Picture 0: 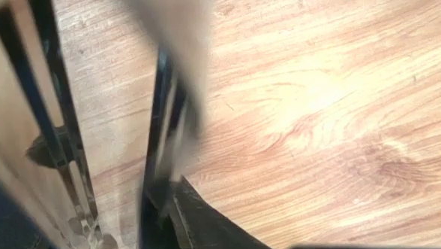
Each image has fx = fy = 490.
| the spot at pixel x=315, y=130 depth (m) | 0.230 |
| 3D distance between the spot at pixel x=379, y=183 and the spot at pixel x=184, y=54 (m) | 0.119 |
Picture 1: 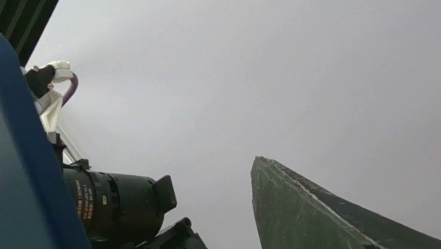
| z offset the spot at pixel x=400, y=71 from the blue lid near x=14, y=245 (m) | 0.407 |
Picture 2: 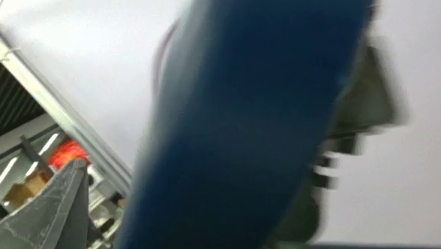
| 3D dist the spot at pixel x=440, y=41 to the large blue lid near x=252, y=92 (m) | 0.618 |
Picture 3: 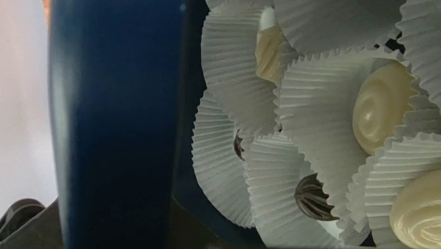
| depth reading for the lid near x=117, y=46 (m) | 0.054 |
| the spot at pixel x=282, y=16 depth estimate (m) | 0.206 |
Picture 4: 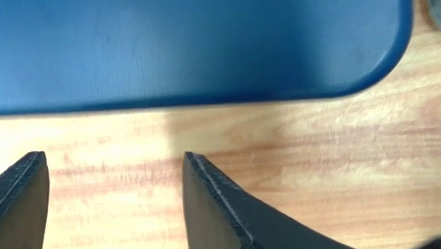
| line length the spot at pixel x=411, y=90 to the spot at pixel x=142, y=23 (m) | 0.112 |
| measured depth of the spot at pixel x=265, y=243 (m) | 0.084 |
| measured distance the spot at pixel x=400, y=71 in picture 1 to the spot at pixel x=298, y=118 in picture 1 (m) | 0.131 |
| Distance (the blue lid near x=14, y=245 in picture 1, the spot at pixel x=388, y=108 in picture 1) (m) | 0.501 |
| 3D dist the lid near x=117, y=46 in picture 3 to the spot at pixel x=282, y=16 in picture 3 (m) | 0.160 |
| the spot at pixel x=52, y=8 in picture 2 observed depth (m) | 0.802 |
